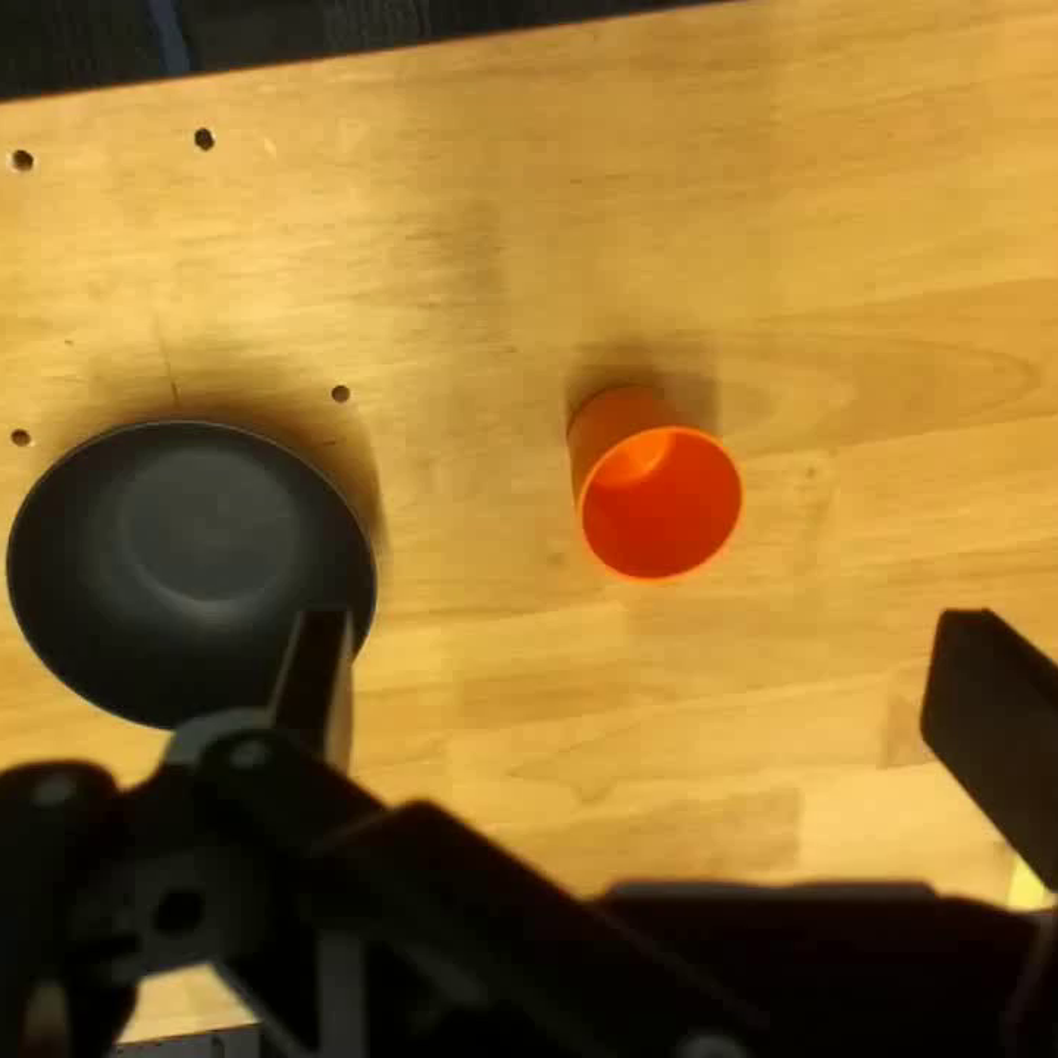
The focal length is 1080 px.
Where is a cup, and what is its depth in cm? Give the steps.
Pixel: (653, 468)
Edge pixels: (646, 387), (667, 580)
Apparent size = sqrt((667 - 646)^2 + (580 - 387)^2) = 194 px
Actual size: about 9.5 cm
Distance = focal length * actual size / apparent size = 1080 * 9.5 / 194 = 52.9 cm
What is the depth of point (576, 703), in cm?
63.7
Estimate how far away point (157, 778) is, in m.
0.119
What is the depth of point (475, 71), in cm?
47.1
